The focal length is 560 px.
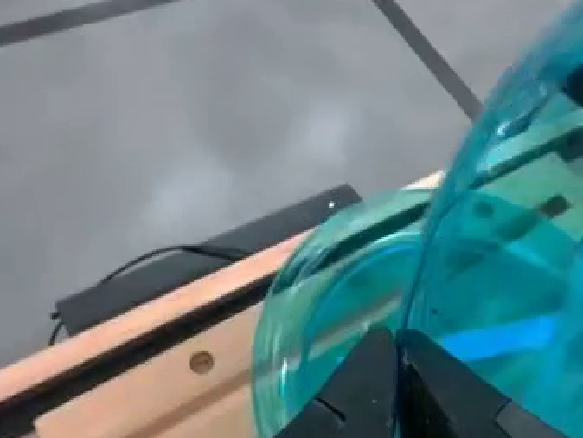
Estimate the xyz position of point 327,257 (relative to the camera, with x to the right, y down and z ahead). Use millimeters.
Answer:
(15, 15, 221)

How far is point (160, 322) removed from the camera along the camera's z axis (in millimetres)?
373

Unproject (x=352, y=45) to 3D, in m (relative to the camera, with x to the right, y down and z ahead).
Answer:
(0.194, -0.536, 1.770)

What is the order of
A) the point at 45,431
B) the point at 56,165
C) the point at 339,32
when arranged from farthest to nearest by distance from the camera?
the point at 339,32
the point at 56,165
the point at 45,431

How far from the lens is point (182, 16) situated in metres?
1.770

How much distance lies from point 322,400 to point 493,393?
2.3 centimetres

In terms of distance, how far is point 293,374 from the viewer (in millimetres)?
198

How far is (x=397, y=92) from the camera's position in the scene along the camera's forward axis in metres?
1.684

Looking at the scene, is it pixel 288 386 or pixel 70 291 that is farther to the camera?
pixel 70 291

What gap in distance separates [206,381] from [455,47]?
1.815 meters

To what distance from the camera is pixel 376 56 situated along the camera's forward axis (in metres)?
1.753

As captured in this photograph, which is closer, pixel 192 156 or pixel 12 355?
pixel 12 355

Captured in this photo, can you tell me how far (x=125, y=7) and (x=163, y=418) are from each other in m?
1.775

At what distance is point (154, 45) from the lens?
1.697m

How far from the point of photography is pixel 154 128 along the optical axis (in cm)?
154.5

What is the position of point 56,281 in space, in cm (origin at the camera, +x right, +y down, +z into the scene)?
(-52.5, 14.3, 131.2)

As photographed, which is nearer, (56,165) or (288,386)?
(288,386)

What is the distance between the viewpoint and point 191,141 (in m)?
1.535

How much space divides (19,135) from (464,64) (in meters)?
1.295

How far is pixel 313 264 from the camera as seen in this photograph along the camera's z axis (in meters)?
0.219

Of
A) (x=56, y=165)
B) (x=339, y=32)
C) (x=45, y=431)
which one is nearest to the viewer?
(x=45, y=431)

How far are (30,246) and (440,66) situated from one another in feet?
4.167

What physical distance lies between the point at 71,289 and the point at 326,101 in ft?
2.778
